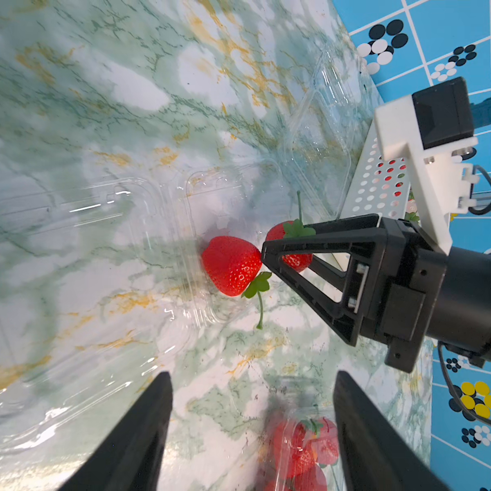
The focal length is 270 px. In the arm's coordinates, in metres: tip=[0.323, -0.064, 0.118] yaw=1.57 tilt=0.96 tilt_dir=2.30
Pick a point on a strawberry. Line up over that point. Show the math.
Strawberry: pixel (230, 256)
Where the gripper would land: (122, 334)
Gap right in the picture: about 0.063 m
Gap up in the picture: about 0.044 m
Picture right, in the arm's axes = (cos(yaw), sin(yaw)) = (cos(1.57), sin(1.57)) = (0.001, 1.000)
Picture up, in the arm's axes = (-sin(yaw), cos(yaw)) = (-1.000, 0.001)
Move = gap right * picture right + gap up * picture up = 0.063 * (0.001, 1.000) + 0.044 * (-1.000, 0.001) = (-0.044, 0.063) m
New position = tip + move = (0.323, -0.064) + (-0.044, 0.063) = (0.279, -0.001) m
Distance to move = sqrt((-0.044)^2 + 0.063^2) = 0.077 m
Lined up already (within 0.02 m)? 0.077 >= 0.02, so no
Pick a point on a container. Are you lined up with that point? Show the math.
Container: pixel (45, 282)
Where the gripper would land: (122, 334)
Gap right in the picture: about -0.040 m
Gap up in the picture: about 0.031 m
Picture right, in the arm's axes = (cos(yaw), sin(yaw)) = (cos(1.57), sin(1.57)) = (0.001, 1.000)
Picture up, in the arm's axes = (-sin(yaw), cos(yaw)) = (-1.000, 0.001)
Move = gap right * picture right + gap up * picture up = -0.040 * (0.001, 1.000) + 0.031 * (-1.000, 0.001) = (-0.031, -0.040) m
New position = tip + move = (0.323, -0.064) + (-0.031, -0.040) = (0.292, -0.104) m
Distance to move = sqrt((-0.031)^2 + (-0.040)^2) = 0.051 m
Lined up (within 0.02 m)? 0.051 >= 0.02, so no
